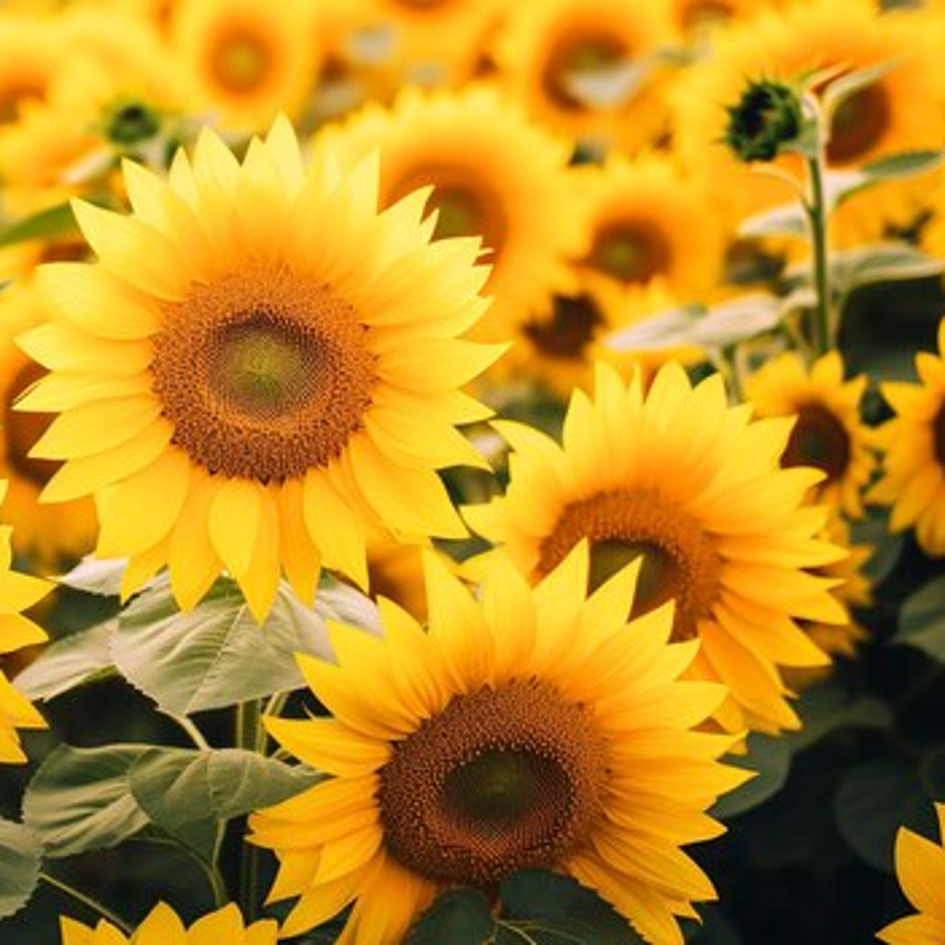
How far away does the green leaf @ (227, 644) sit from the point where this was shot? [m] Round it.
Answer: ~0.94 meters
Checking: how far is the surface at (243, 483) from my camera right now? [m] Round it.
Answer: ~0.95 meters
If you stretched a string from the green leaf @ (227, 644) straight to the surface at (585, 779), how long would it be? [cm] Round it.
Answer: ~14 centimeters
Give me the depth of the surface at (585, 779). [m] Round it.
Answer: ~0.93 meters
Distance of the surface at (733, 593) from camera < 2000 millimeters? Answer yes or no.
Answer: yes
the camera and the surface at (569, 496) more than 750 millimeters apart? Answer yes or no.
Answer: yes
